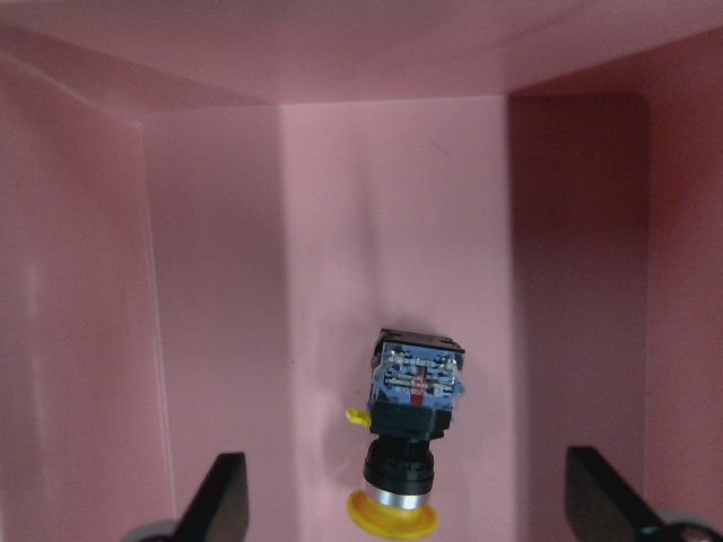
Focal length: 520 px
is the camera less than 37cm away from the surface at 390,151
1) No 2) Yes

2

